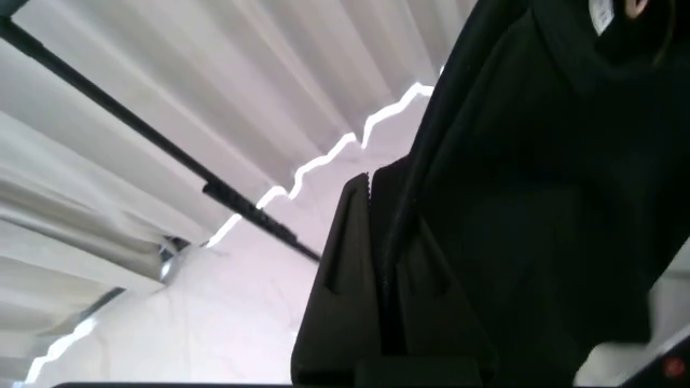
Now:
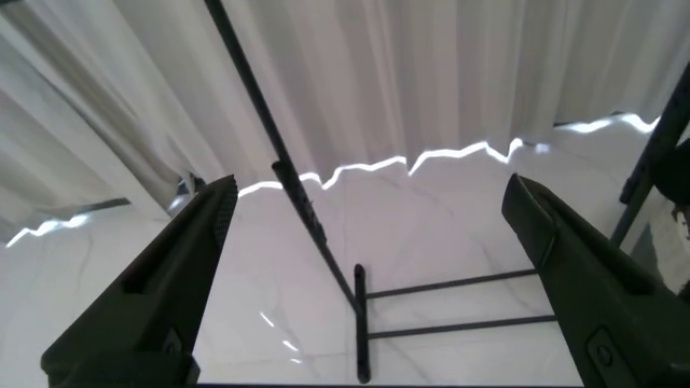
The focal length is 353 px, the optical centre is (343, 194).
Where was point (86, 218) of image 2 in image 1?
[92, 321]
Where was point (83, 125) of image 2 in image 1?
[40, 238]
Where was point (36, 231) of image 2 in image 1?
[48, 356]
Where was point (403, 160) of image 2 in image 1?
[352, 137]
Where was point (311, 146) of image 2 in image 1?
[260, 161]
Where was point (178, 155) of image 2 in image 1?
[144, 225]
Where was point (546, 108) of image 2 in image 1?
[454, 30]
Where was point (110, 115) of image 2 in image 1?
[62, 217]
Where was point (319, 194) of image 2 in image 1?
[292, 205]
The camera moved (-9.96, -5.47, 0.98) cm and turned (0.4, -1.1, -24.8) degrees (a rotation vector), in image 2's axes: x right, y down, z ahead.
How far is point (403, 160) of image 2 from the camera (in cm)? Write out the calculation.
Match in image 1: (352, 137)
Lens distortion: small
With the camera's turn undone = (352, 137) rotated by (-0.4, 1.1, 24.8) degrees = (381, 150)
Disparity in x = 381 - 403 = -22 px
Pixels from centre = 381 - 343 = 38 px
Depth = (focal length × move right - pixels from centre × move ahead) / disparity = (353 × (-9.96) - 38 × 0.98) / (-22) = (-3515.88 - 37.24) / (-22) = -3553.12 / (-22) = 161.5 cm
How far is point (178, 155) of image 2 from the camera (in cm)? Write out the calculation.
Match in image 1: (144, 225)
Lens distortion: small
With the camera's turn undone = (144, 225) rotated by (-0.4, 1.1, 24.8) degrees = (157, 143)
Disparity in x = 157 - 178 = -21 px
Pixels from centre = 157 - 343 = -186 px
Depth = (focal length × move right - pixels from centre × move ahead) / disparity = (353 × (-9.96) - (-186) × 0.98) / (-21) = (-3515.88 - (-182.28)) / (-21) = -3333.6 / (-21) = 158.7 cm
